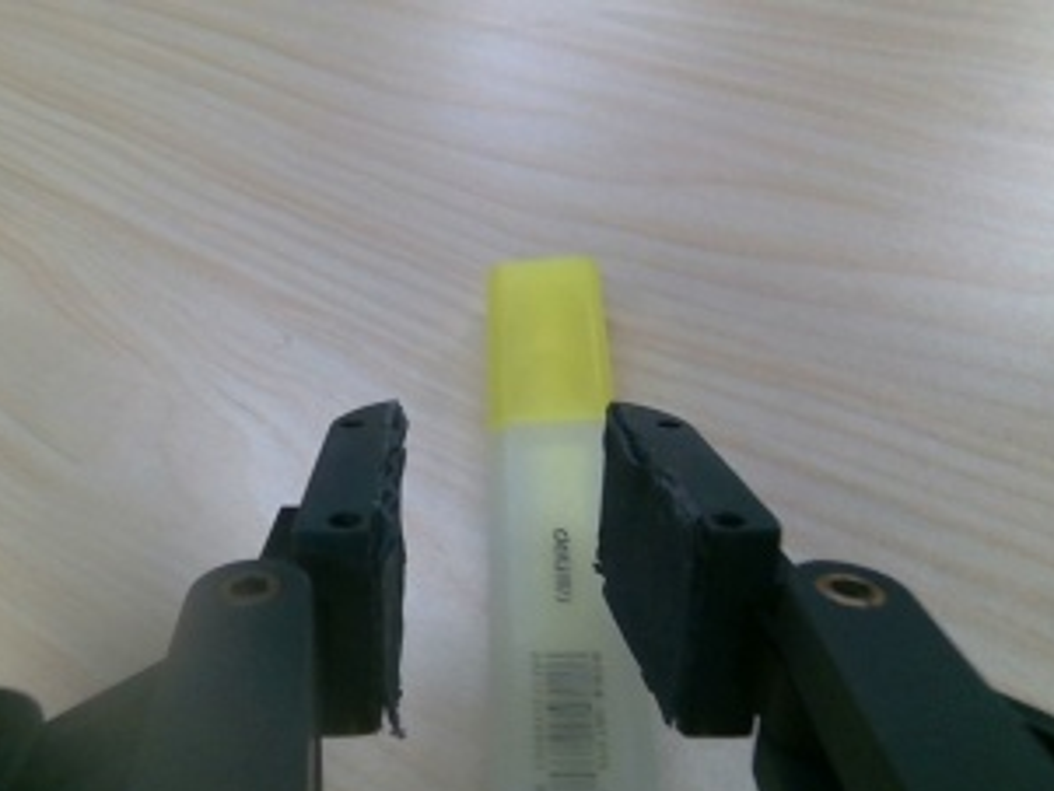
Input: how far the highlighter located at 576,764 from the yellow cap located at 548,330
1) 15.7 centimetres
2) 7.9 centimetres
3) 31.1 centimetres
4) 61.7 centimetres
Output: 2)
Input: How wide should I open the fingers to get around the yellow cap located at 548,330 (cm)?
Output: 2.3 centimetres
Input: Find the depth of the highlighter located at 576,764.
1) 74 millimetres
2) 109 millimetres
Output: 2)
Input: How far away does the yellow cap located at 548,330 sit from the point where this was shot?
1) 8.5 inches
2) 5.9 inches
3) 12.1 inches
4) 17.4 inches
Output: 2)
